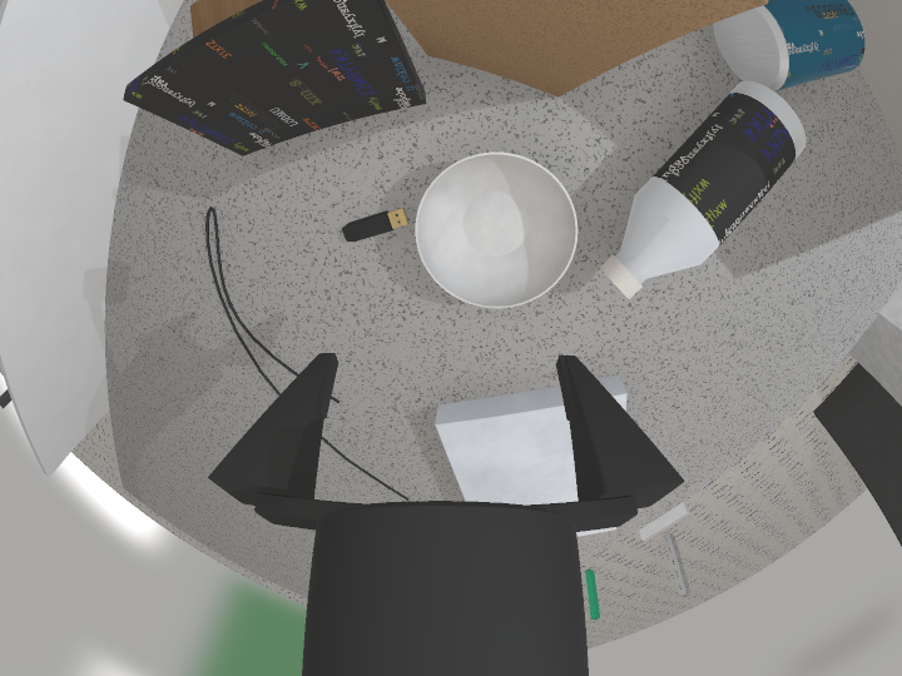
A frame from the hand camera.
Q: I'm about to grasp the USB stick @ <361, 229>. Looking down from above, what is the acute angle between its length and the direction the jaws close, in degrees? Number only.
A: 16
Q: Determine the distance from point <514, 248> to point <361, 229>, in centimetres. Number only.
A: 11.1
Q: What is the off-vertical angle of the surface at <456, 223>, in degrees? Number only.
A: 63
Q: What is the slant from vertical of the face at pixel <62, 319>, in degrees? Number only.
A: 0
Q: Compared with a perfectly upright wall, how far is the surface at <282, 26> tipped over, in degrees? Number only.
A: 25
